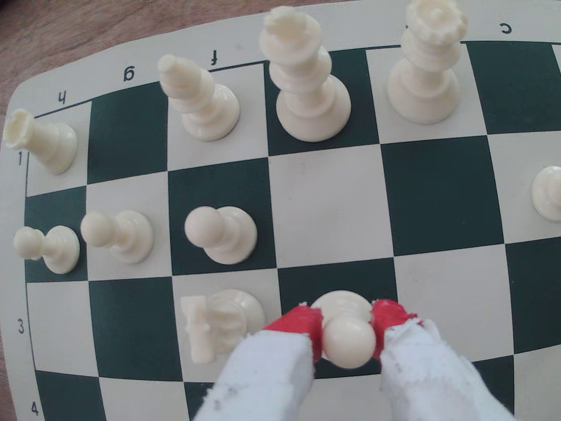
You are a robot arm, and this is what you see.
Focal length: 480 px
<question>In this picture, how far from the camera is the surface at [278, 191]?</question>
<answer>That's 16.0 cm.</answer>
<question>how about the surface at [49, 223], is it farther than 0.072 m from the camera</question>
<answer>Yes</answer>
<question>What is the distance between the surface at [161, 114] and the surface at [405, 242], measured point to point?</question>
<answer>roughly 10.0 cm</answer>
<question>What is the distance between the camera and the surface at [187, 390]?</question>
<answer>15.4 cm.</answer>
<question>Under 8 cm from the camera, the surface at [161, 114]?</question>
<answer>No</answer>
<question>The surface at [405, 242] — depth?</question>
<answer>15.0 cm, roughly.</answer>
